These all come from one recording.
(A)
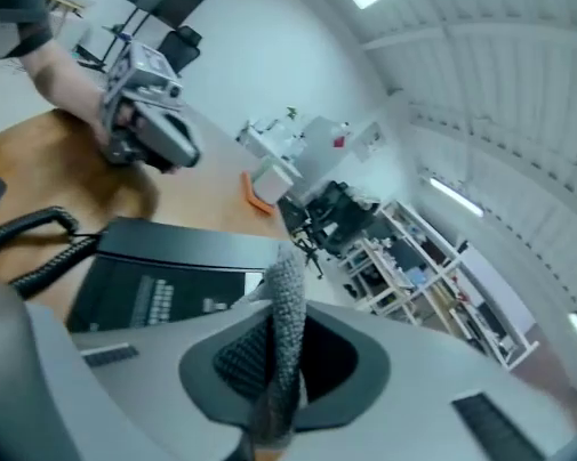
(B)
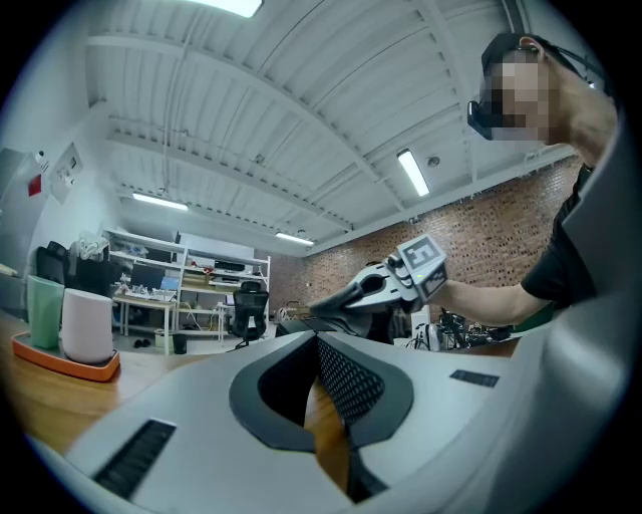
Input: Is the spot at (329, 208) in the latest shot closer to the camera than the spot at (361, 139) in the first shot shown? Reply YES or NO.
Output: NO
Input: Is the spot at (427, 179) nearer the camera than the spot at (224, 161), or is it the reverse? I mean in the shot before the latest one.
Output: spot at (224, 161)
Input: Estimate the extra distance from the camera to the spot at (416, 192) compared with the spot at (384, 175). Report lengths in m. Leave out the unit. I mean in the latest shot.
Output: 0.39
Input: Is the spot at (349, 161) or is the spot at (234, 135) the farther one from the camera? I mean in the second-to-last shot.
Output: spot at (349, 161)
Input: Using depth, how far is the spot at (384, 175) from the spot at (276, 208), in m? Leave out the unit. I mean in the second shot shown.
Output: 2.37
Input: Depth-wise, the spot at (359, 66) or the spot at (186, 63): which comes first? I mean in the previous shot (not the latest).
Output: spot at (186, 63)
